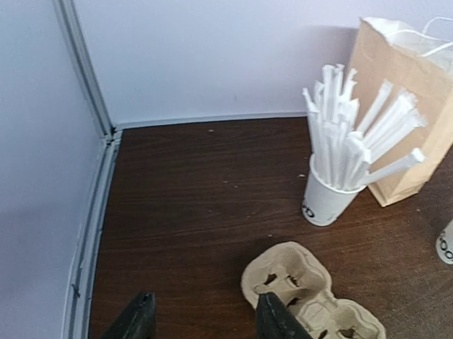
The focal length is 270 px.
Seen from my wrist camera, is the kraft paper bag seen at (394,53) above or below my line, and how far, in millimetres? up by 111 millimetres
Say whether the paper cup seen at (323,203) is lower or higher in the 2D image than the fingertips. higher
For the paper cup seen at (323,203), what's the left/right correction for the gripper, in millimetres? right by 166 millimetres
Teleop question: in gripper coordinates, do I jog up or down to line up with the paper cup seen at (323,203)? down
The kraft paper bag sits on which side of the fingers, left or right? right
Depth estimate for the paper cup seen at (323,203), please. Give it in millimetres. 355 millimetres
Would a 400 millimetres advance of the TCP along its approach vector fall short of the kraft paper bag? no
